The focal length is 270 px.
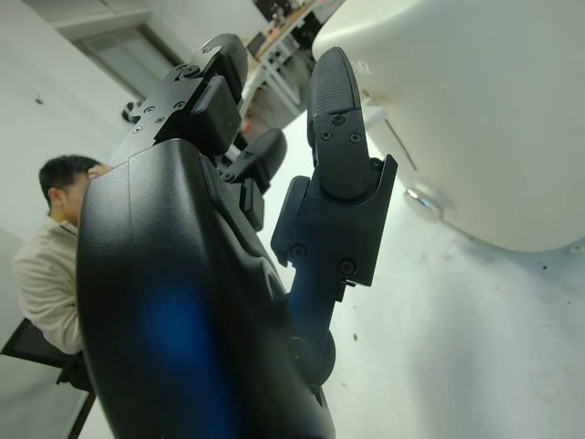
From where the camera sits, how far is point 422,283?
19.1 cm

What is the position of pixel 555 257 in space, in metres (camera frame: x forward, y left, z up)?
(0.149, -0.152, -0.025)

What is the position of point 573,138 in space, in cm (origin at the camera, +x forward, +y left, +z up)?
(10.2, -11.2, 2.9)

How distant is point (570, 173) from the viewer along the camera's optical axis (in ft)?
0.366

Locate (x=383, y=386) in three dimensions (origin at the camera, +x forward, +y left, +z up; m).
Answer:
(0.168, -0.061, -0.108)

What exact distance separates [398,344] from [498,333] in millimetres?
57

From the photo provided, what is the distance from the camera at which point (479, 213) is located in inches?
6.09

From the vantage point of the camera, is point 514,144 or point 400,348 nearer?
point 514,144

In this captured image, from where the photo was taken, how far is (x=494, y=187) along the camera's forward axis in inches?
5.30

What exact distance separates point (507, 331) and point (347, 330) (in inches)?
3.92

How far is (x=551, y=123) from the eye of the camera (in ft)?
0.332

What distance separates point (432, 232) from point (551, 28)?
152mm

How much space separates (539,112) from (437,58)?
0.043 metres

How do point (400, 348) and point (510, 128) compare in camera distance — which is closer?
point (510, 128)

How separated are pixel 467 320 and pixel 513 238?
54mm

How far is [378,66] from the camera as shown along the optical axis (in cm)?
12.5

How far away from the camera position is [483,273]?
170mm

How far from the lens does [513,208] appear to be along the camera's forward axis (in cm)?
13.8

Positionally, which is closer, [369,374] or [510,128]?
[510,128]

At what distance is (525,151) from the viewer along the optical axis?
113 millimetres

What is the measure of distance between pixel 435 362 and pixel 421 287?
1.90 inches
